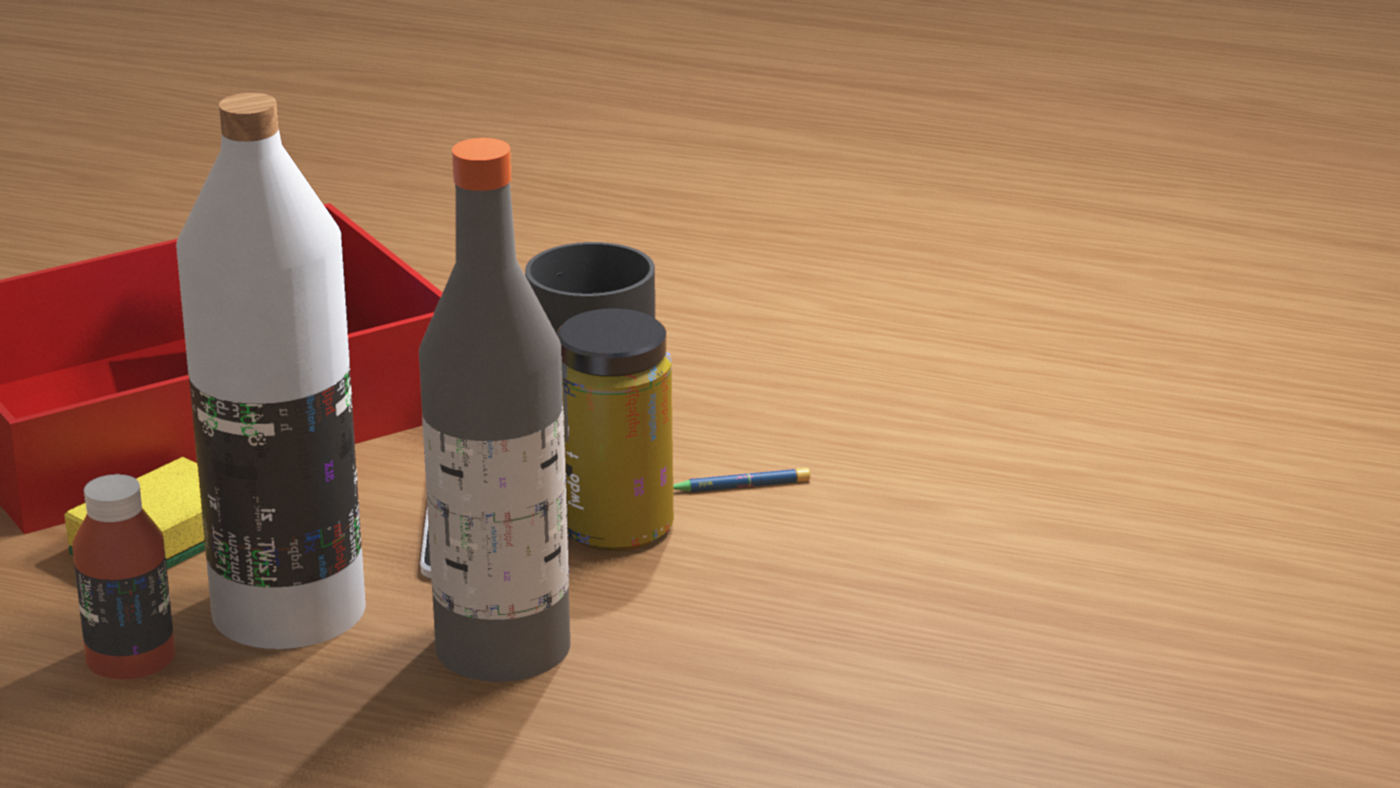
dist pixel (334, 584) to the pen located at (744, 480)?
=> Around 0.29 m, point to point.
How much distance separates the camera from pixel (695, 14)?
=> Approximately 2.63 m.
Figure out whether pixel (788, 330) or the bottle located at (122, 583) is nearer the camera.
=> The bottle located at (122, 583).
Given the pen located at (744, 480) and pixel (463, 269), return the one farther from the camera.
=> The pen located at (744, 480) is further.
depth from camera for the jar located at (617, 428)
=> Approximately 1.76 m.
